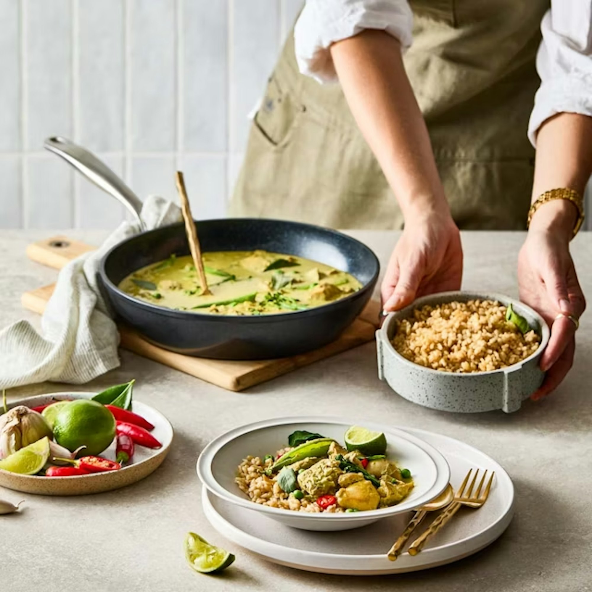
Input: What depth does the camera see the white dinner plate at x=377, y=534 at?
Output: 1.38 m.
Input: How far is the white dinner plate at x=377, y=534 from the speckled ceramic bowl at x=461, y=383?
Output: 0.25 m.
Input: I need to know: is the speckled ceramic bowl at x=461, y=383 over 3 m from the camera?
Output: No.
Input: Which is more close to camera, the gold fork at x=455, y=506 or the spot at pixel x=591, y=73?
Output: The gold fork at x=455, y=506.
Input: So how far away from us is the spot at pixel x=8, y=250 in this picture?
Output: 2.14 m.
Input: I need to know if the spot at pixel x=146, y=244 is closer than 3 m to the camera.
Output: Yes.
